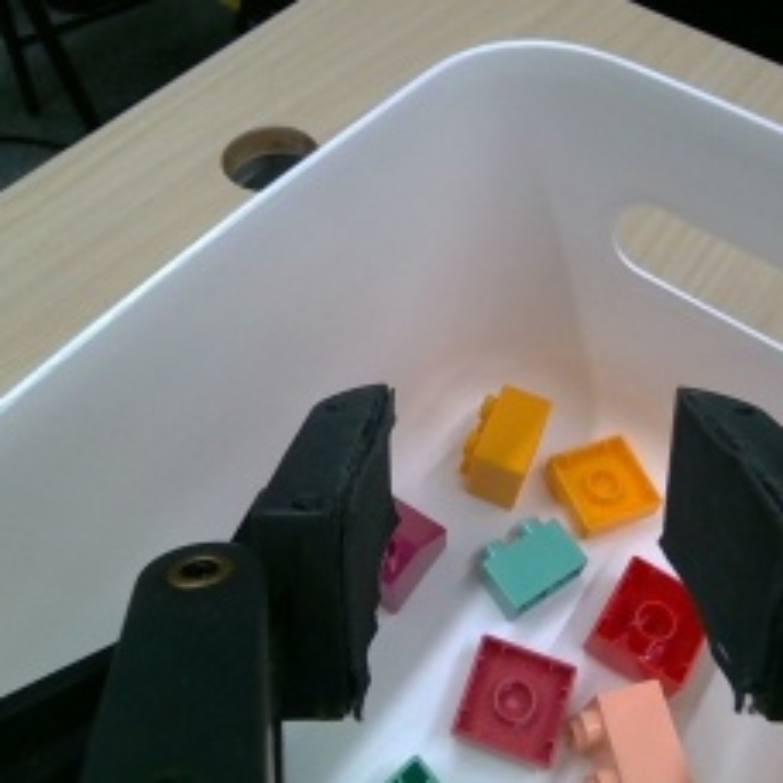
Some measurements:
(1) depth of the teal block at (534, 561)
(Unit: millimeters)
Solution: 254 mm.
(2) How wide do my fingers need to spread to hold the teal block at (534, 561) (millimeters)?
Solution: 23 mm.
(3) What is the true length of the teal block at (534, 561), not its size in pixels (millimeters)?
Solution: 33 mm.
